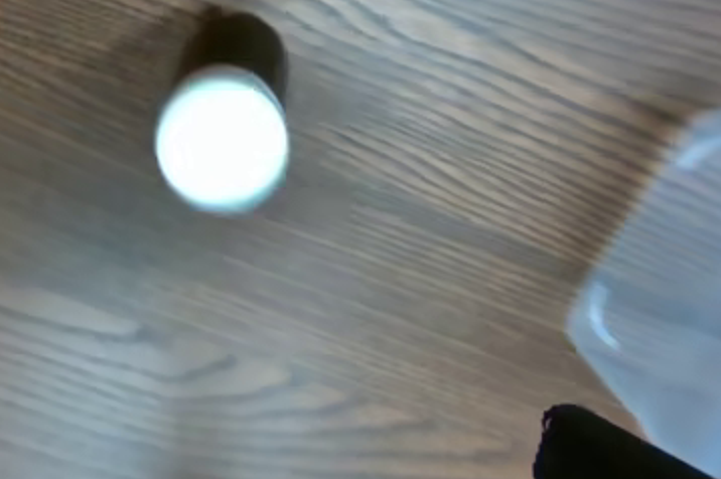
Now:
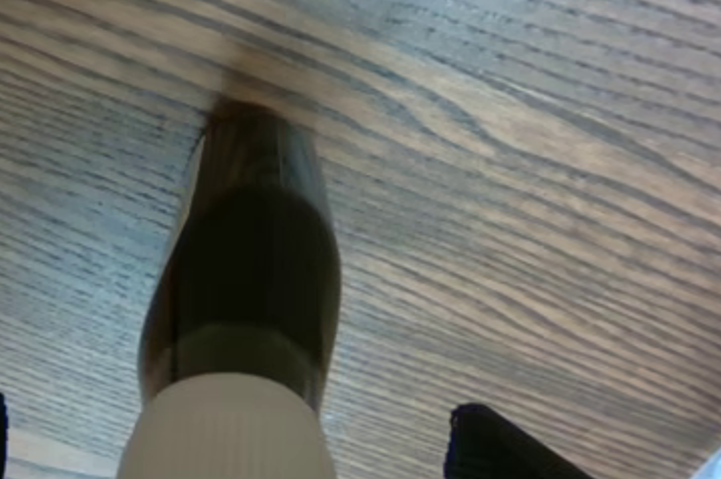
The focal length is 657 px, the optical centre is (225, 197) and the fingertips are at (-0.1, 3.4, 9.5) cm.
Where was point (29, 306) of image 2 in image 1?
[63, 177]
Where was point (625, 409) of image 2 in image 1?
[517, 253]
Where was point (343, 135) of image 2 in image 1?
[295, 32]
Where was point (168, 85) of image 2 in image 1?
out of view
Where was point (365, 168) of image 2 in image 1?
[311, 56]
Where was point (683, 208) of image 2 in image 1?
[533, 82]
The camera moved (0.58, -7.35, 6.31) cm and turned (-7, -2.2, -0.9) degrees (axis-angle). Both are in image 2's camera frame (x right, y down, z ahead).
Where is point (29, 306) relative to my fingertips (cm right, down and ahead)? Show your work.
Match in image 1: (63, 177)
Lens distortion: small
Without the rotation = (63, 177) rotated by (7, 2.2, 0.9) degrees = (89, 94)
Parallax in y = 94 - 306 = -212 px
Pixels from centre = 94 - 197 = -103 px
Depth = (focal length · move down - pixels from centre · move ahead) / parallax = (657 · (-7.35) - (-103) · 6.31) / (-212) = (-4828.95 - (-649.93)) / (-212) = -4179.02 / (-212) = 19.7 cm
Right of the camera = (x - centre x) · depth / focal length = (29 - 225) · 19.7 / 657 = -5.9 cm
Down from the camera = (y - centre y) · depth / focal length = (306 - 197) · 19.7 / 657 = 3.3 cm
From the fingertips = (right, down, depth) - fingertips = (-5.9, 3.3, 19.7) - (-0.1, 3.4, 9.5) = (-5.8, -0.1, 10.2) cm
Between the fingers? no
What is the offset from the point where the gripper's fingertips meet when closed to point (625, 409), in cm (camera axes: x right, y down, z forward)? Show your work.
Match in image 1: (517, 253)
Lens distortion: small
Without the rotation = (517, 253) rotated by (7, 2.2, 0.9) degrees = (546, 178)
Parallax in y = 178 - 409 = -231 px
Pixels from centre = 178 - 197 = -19 px
Depth = (focal length · move down - pixels from centre · move ahead) / parallax = (657 · (-7.35) - (-19) · 6.31) / (-231) = (-4828.95 - (-119.89)) / (-231) = -4709.06 / (-231) = 20.4 cm
Right of the camera ≈ 12.6 cm
Down from the camera ≈ 6.7 cm
From the fingertips = (right, down, depth) - fingertips = (12.6, 6.7, 20.4) - (-0.1, 3.4, 9.5) = (12.7, 3.3, 10.9) cm
Between the fingers? no
